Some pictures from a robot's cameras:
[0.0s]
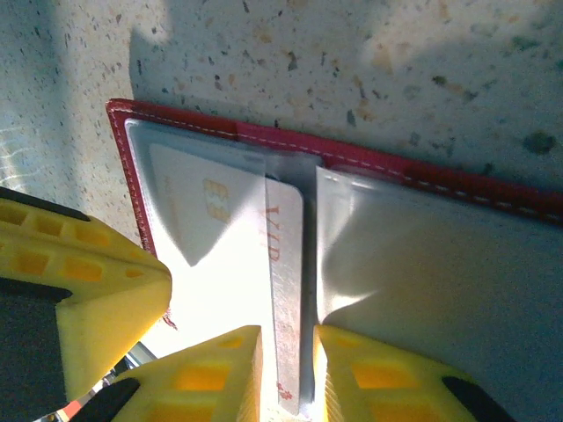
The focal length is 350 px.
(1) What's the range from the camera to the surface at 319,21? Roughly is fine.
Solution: 63 millimetres.
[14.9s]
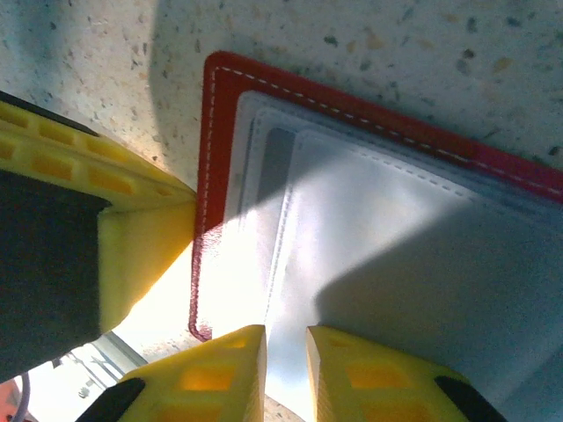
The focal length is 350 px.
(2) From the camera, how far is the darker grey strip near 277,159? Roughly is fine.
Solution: 75 millimetres.
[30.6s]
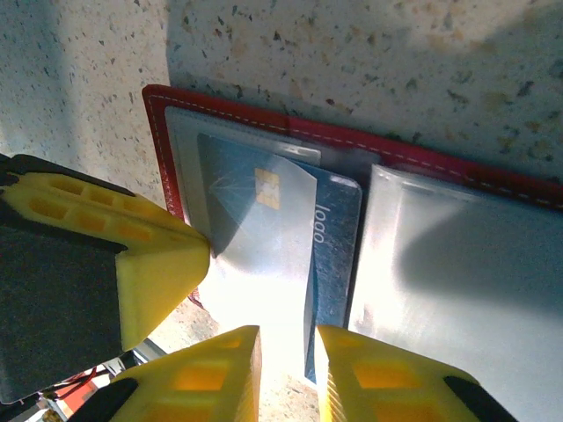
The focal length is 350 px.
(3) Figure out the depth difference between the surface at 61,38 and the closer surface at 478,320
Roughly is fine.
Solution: 70 millimetres.
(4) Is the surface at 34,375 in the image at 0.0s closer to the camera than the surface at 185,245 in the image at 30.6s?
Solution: Yes.
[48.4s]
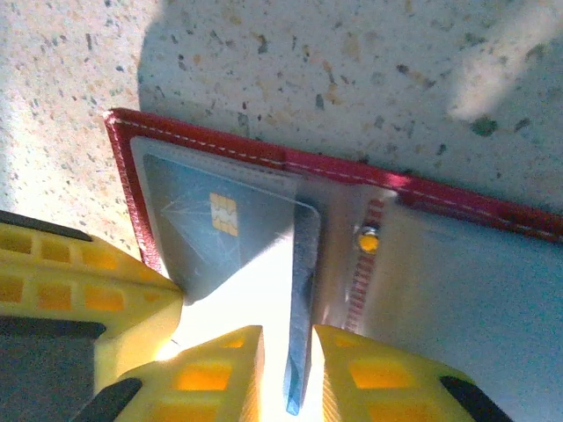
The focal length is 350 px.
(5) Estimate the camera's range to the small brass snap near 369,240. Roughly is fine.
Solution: 72 millimetres.
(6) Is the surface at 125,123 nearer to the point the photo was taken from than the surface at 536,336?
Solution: No.
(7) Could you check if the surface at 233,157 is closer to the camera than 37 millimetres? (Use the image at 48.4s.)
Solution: No.
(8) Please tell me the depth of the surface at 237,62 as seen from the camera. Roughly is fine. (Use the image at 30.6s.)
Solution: 93 millimetres.
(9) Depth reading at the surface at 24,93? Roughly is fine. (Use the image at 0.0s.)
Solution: 181 millimetres.
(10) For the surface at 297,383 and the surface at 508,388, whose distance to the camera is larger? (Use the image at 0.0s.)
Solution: The surface at 297,383.
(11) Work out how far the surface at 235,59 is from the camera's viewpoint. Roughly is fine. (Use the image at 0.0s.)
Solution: 80 millimetres.
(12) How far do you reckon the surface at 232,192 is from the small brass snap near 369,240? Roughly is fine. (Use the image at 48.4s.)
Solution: 34 millimetres.
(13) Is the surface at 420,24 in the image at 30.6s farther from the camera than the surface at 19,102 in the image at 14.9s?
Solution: No.
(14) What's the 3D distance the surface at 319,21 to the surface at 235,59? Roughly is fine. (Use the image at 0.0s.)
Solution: 24 millimetres.
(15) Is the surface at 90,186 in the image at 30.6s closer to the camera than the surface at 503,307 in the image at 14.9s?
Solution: No.
